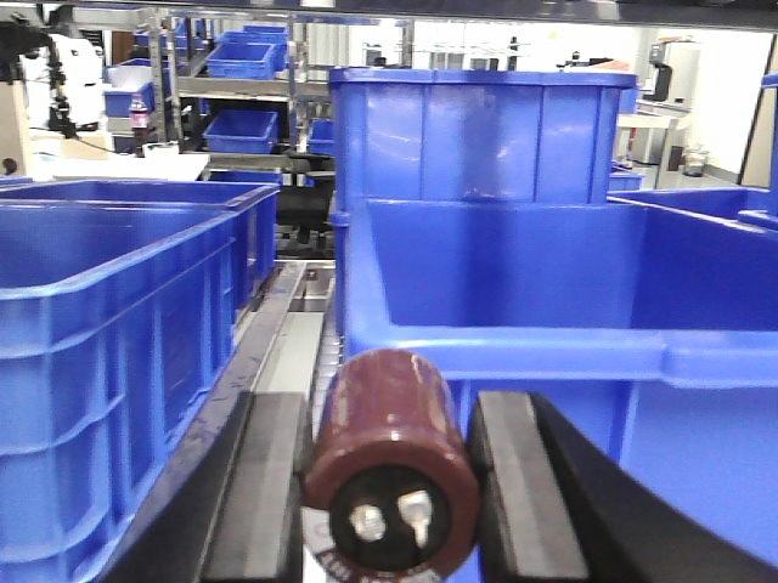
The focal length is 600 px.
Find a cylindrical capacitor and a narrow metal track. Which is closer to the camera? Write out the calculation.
Cylindrical capacitor: at (389, 419), depth ≈ 9.6 cm
Narrow metal track: at (270, 324), depth ≈ 75.5 cm
Comparison: 9.6 < 75.5
Closer: cylindrical capacitor
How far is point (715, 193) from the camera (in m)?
1.086
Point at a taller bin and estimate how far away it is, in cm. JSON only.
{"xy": [480, 134], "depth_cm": 68.7}
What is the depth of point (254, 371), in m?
0.597
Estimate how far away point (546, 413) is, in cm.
10.2
